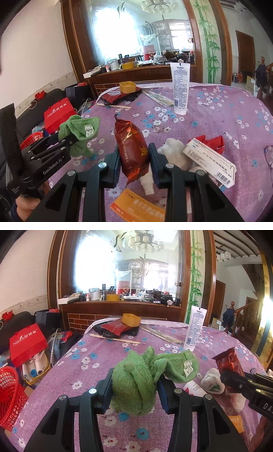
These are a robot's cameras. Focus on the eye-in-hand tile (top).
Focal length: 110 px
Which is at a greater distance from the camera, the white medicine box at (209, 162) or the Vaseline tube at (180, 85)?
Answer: Vaseline tube
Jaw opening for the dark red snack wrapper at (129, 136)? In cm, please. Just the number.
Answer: 2.9
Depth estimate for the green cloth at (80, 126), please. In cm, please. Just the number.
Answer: 15.4
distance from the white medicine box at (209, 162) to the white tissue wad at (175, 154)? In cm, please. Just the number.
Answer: 6.0
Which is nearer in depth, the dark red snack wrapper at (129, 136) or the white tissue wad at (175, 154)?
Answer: dark red snack wrapper
